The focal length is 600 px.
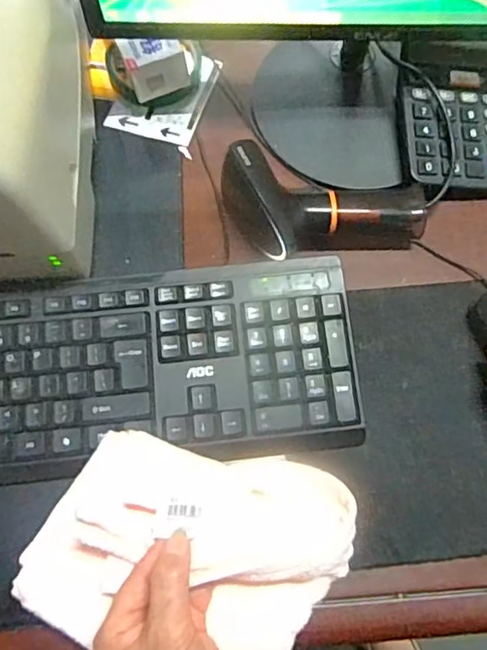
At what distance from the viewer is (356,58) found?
20.77 inches

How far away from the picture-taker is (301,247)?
17.56 inches

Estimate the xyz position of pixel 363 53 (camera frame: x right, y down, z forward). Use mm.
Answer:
(110, -249, 526)

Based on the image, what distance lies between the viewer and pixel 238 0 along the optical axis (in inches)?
16.44

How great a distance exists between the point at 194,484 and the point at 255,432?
6.6 centimetres

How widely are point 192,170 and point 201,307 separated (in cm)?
14.0

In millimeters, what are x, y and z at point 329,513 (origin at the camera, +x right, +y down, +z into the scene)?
(52, 112, 362)

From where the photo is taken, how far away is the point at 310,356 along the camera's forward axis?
426 millimetres

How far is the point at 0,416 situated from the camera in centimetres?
41.8

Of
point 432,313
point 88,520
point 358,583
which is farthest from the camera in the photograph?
point 432,313

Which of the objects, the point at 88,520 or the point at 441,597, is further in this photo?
the point at 441,597

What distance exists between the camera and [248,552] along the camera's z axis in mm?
358

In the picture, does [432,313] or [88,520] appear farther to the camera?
[432,313]

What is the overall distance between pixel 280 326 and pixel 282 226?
0.244ft

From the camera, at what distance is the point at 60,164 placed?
388 millimetres

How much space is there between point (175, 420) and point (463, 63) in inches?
15.02

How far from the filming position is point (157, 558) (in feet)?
1.120

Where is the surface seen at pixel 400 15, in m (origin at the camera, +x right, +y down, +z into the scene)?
(0.116, -0.228, 0.421)

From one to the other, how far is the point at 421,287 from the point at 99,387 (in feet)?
0.846

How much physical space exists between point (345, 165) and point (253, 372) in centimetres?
21.0

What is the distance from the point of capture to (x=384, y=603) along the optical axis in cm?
40.4

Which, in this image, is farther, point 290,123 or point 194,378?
point 290,123

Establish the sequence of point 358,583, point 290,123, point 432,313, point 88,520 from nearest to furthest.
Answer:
point 88,520
point 358,583
point 432,313
point 290,123
